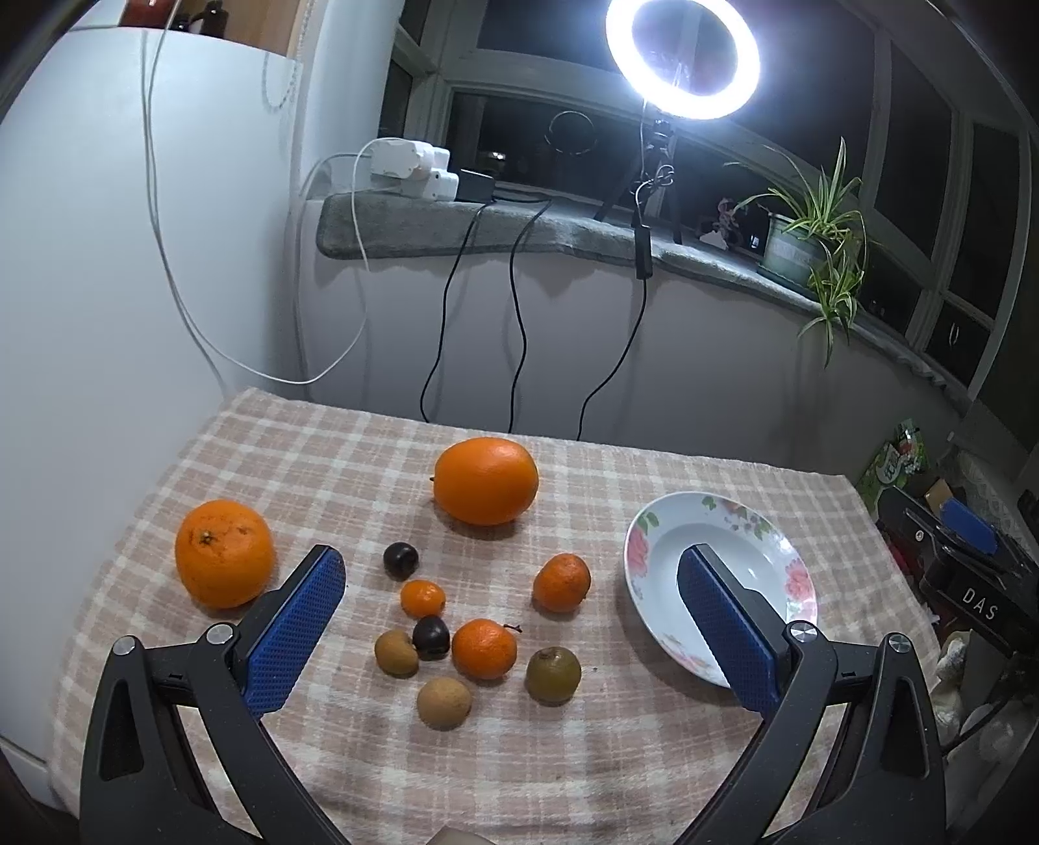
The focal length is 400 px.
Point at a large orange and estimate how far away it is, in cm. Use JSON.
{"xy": [485, 480], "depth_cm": 26.8}
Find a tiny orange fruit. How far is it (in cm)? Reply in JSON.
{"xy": [564, 579], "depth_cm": 23.3}
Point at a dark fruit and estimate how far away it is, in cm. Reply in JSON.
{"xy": [430, 637], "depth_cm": 20.2}
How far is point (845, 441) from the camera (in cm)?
62.2
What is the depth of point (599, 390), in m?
0.573
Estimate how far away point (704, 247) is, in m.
0.613
